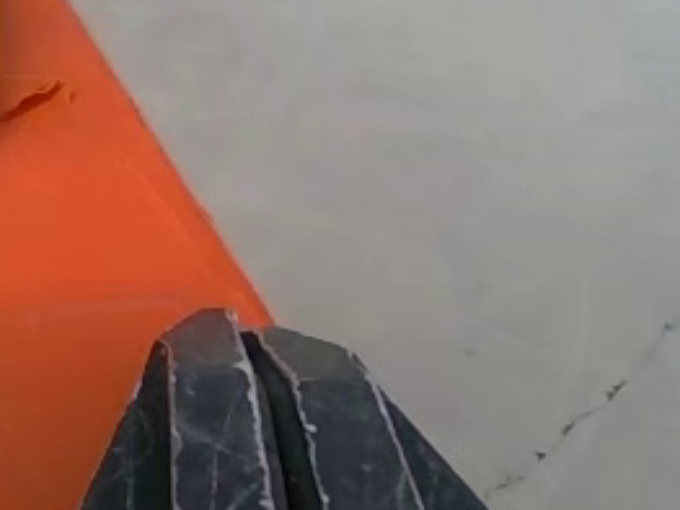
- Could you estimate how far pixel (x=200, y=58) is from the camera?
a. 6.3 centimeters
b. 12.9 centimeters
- b. 12.9 centimeters
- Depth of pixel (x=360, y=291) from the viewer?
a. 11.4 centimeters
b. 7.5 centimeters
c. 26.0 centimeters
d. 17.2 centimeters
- a. 11.4 centimeters
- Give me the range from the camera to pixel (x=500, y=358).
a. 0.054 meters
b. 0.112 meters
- b. 0.112 meters
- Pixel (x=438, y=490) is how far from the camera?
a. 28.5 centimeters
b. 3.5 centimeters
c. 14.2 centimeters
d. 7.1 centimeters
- d. 7.1 centimeters
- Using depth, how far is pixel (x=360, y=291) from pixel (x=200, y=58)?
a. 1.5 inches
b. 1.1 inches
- a. 1.5 inches
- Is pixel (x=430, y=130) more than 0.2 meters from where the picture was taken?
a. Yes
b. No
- b. No
